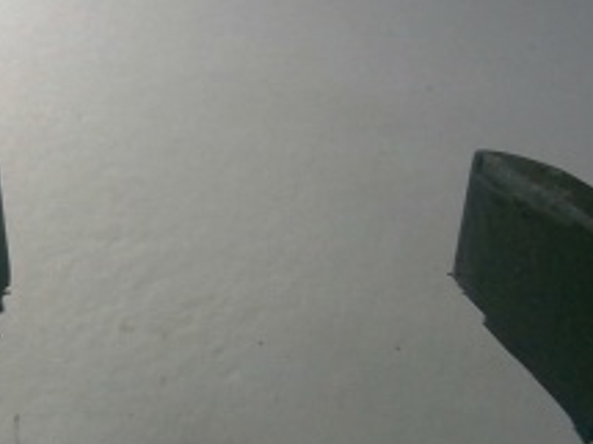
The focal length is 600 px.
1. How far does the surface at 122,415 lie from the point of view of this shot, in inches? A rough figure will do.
5 inches.
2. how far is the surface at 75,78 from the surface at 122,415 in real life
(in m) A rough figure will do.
0.09 metres.
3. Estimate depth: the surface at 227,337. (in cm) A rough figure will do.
13 centimetres.
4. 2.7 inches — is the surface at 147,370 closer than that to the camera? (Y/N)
N.
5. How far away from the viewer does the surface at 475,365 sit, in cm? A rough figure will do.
14 centimetres.
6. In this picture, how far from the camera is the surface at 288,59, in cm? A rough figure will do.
17 centimetres.
